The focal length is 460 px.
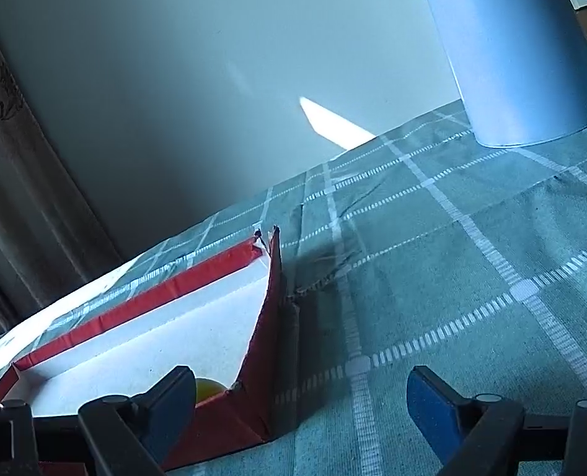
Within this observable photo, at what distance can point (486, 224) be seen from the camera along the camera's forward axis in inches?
10.77

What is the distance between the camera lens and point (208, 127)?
1173mm

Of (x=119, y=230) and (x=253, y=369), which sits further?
(x=119, y=230)

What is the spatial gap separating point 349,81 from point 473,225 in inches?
32.39

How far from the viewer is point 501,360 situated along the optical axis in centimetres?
17.2

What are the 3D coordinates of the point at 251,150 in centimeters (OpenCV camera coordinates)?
(-10.6, -22.4, 117.2)

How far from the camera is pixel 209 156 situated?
1208mm

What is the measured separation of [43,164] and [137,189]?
1.138 ft

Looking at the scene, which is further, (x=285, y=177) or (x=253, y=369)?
(x=285, y=177)

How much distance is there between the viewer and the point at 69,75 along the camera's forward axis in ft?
3.966

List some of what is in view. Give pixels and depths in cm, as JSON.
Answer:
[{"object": "checked tablecloth", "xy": [555, 285], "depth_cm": 19.3}]

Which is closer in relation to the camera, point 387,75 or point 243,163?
point 387,75

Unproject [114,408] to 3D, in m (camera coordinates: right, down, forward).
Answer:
(-0.038, 0.035, 0.088)

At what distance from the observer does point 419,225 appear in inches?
12.75

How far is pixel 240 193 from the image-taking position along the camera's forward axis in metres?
1.234

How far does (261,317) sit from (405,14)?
2.940 feet

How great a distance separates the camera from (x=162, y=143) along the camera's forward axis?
1230 mm

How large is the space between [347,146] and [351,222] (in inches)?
29.05
